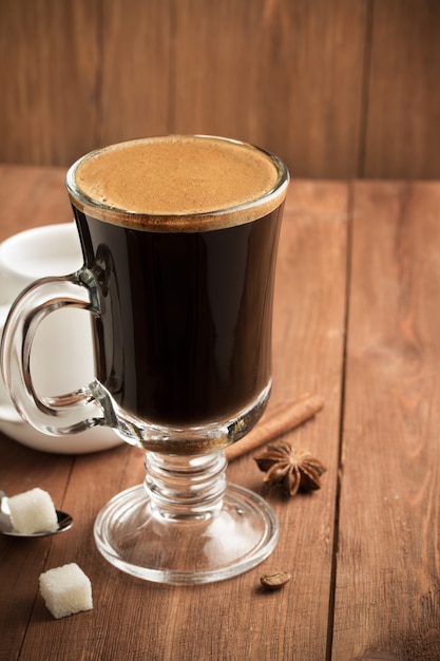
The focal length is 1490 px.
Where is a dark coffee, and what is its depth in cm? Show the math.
Pixel: (182, 278)
Edges: (173, 136), (192, 436)
Apparent size = sqrt((192 - 173)^2 + (436 - 136)^2) = 301 px
Actual size ≈ 10.1 cm
Distance from the camera = focal length * actual size / apparent size = 1490 * 10.1 / 301 = 50.0 cm
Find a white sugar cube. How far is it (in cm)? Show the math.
Pixel: (65, 590)
Edges: (44, 571), (89, 609)
Apparent size = sqrt((89 - 44)^2 + (609 - 571)^2) = 59 px
Actual size ≈ 2.0 cm
Distance from the camera = focal length * actual size / apparent size = 1490 * 2.0 / 59 = 50.5 cm
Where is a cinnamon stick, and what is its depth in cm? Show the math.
Pixel: (276, 423)
Edges: (226, 456), (321, 397)
Apparent size = sqrt((321 - 226)^2 + (456 - 397)^2) = 112 px
Actual size ≈ 4.6 cm
Distance from the camera = focal length * actual size / apparent size = 1490 * 4.6 / 112 = 61.2 cm
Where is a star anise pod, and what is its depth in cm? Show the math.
Pixel: (290, 468)
Edges: (255, 456), (320, 480)
Apparent size = sqrt((320 - 255)^2 + (480 - 456)^2) = 69 px
Actual size ≈ 2.6 cm
Distance from the camera = focal length * actual size / apparent size = 1490 * 2.6 / 69 = 56.1 cm
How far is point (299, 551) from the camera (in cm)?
54.0
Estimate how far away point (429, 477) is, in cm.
57.8
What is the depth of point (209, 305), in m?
0.494
